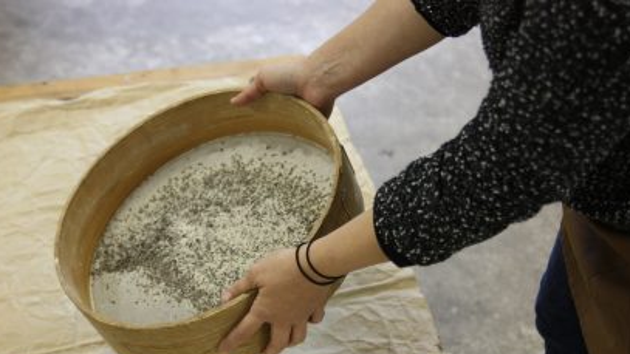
> Can I get the width of the wooden sieve?
0.38 metres
